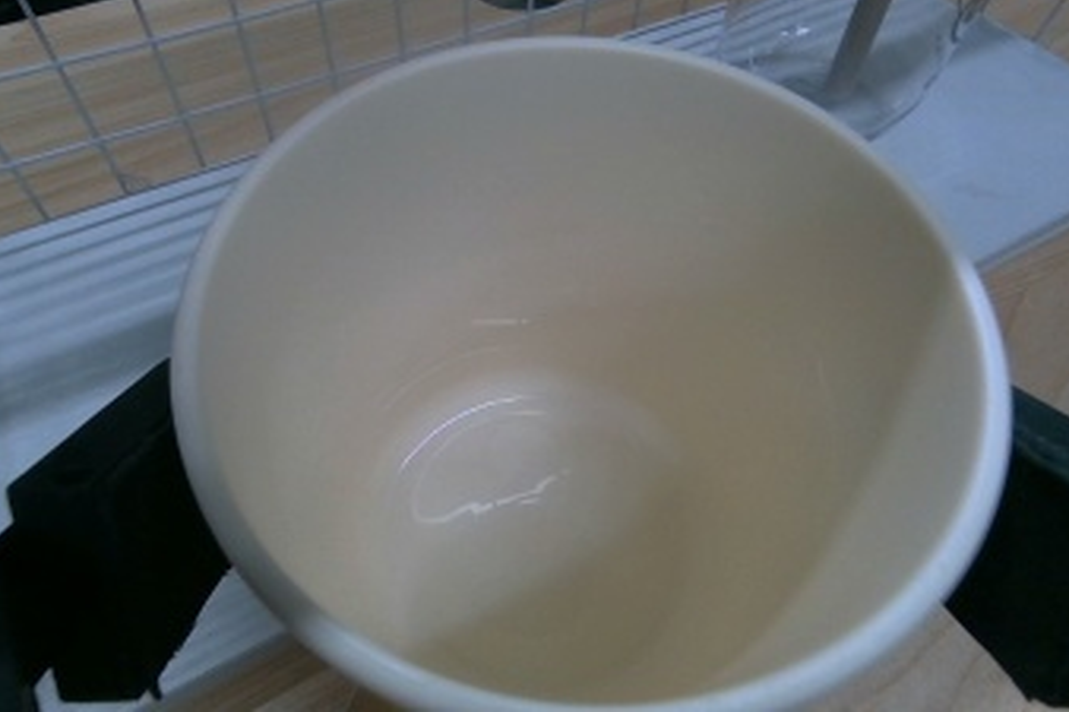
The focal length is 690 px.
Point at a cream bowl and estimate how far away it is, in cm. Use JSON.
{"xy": [593, 387], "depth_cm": 13.8}
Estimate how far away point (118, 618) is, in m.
0.066
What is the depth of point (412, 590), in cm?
11.5
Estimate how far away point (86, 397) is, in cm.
18.0
